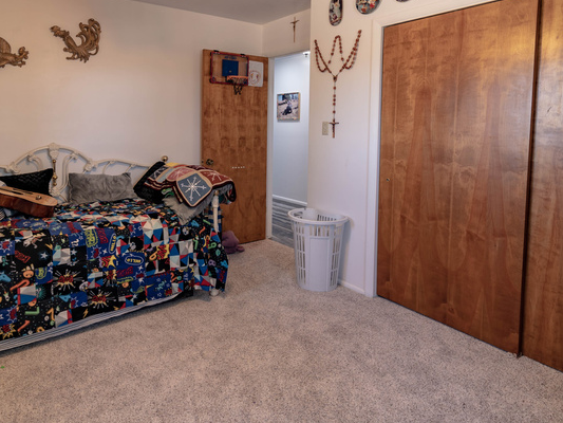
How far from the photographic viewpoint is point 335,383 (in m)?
2.23

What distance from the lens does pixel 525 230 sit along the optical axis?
249cm

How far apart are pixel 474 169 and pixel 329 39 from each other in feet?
4.97

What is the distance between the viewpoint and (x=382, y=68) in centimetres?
293

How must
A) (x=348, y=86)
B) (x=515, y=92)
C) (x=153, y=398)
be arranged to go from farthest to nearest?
(x=348, y=86) > (x=515, y=92) > (x=153, y=398)

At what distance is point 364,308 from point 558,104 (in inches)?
68.5

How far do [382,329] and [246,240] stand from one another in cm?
197

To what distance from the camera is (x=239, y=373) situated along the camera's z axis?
2.24m

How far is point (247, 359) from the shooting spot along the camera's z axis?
237 cm

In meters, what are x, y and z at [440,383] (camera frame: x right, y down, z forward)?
(0.78, 0.84, 2.31)

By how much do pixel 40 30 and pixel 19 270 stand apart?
1980mm

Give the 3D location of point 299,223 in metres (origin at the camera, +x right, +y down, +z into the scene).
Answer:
(0.11, 0.07, 3.24)

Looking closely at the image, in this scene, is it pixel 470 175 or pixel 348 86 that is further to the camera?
pixel 348 86

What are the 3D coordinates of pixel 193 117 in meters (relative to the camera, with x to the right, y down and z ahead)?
(-0.92, -0.98, 3.95)

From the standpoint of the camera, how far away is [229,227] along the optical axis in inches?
168

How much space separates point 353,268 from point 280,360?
121cm

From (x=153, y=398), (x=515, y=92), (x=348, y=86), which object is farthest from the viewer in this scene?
(x=348, y=86)

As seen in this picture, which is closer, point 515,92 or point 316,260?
point 515,92

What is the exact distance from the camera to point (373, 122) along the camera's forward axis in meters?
3.03

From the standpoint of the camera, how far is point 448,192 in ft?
9.02

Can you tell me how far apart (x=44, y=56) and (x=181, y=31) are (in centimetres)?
131

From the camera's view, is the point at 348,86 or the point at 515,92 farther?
the point at 348,86

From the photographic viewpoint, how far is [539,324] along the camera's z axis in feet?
8.30
